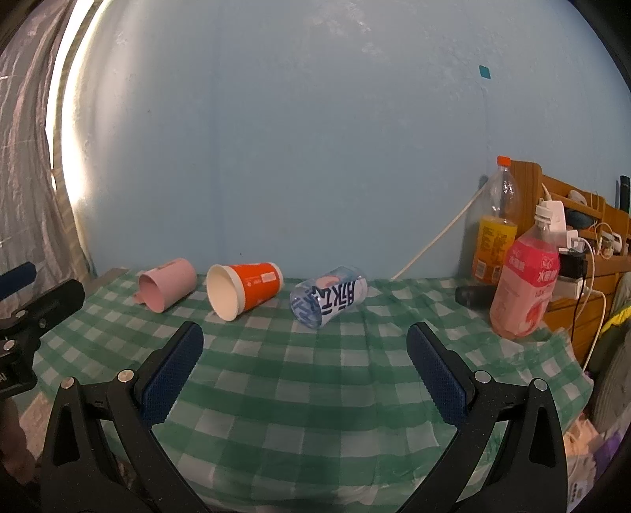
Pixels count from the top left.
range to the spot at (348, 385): 24.0 centimetres
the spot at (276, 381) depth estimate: 24.7 centimetres
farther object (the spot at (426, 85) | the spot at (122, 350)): the spot at (426, 85)
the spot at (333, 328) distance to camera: 34.2 centimetres
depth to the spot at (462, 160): 38.8 centimetres
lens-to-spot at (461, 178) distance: 40.1 centimetres
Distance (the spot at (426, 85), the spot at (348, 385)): 51.9 centimetres
